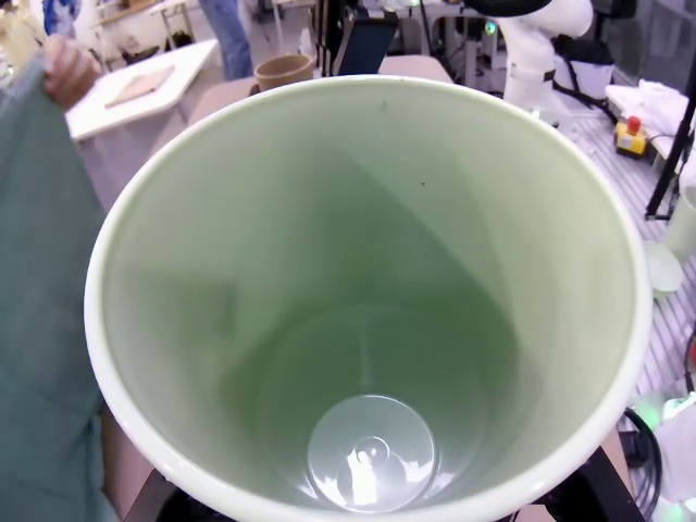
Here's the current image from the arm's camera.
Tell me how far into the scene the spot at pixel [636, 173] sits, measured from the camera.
0.79 m
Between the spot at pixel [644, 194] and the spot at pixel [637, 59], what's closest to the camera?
the spot at pixel [644, 194]
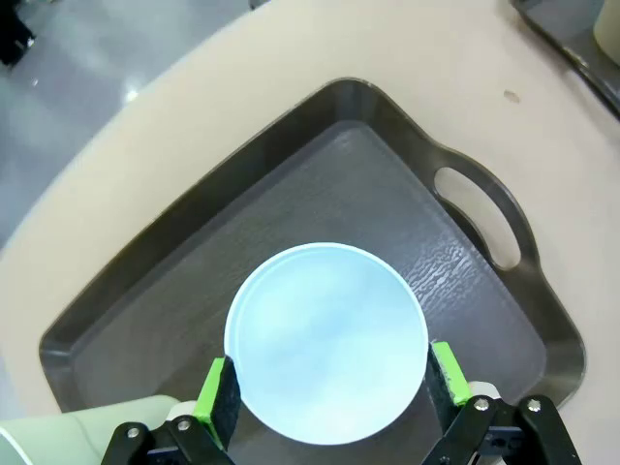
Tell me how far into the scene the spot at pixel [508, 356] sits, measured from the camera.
0.22 m
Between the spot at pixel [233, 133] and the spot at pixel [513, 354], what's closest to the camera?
the spot at pixel [513, 354]
